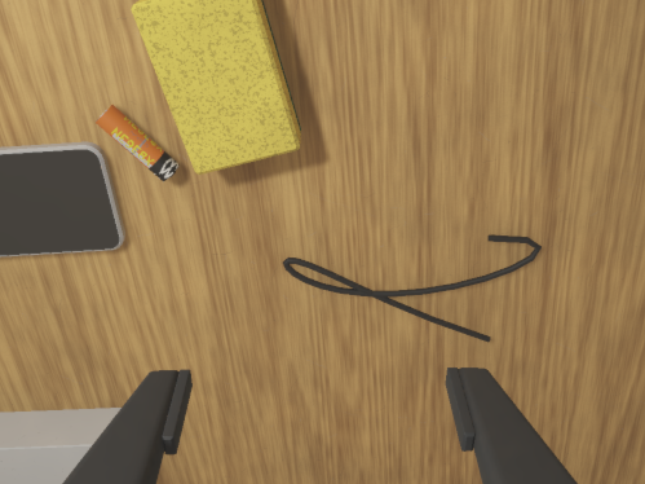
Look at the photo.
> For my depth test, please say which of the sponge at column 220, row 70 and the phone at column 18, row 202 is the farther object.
My answer is the phone.
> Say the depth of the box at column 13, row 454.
Estimated at 18.7 in.
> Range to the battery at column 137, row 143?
The depth is 15.2 in.
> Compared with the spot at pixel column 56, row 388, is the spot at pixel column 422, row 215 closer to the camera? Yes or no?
yes
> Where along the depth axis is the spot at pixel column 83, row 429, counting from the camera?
The camera is 19.1 in from the spot at pixel column 83, row 429.
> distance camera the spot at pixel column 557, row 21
Somewhere near 14.4 in.
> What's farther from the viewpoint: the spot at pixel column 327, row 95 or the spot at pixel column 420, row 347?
The more distant is the spot at pixel column 420, row 347.
